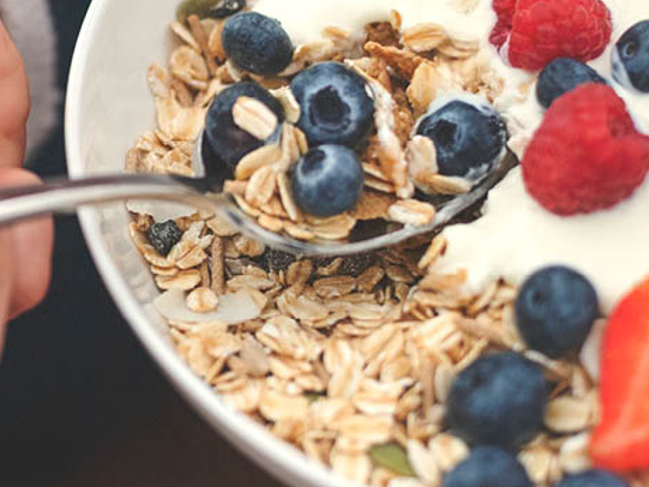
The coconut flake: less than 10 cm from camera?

no

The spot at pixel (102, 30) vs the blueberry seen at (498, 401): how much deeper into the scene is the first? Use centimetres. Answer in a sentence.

The spot at pixel (102, 30) is farther from the camera than the blueberry seen at (498, 401) by 3.2 cm.

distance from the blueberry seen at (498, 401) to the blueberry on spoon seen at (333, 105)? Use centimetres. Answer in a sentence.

The real-world distance between the blueberry seen at (498, 401) and the blueberry on spoon seen at (333, 105) is approximately 5.4 cm.

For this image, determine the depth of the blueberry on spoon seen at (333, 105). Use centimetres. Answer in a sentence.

From the lens, the blueberry on spoon seen at (333, 105) is about 21.6 cm away.

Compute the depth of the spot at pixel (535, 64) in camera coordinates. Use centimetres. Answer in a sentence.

The range from the camera to the spot at pixel (535, 64) is 22.2 cm.

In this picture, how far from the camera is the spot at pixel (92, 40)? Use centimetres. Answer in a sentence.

The scene depth at the spot at pixel (92, 40) is 22.4 cm.

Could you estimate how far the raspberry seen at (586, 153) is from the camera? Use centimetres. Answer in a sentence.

The z-distance from the camera to the raspberry seen at (586, 153) is 20.0 cm.

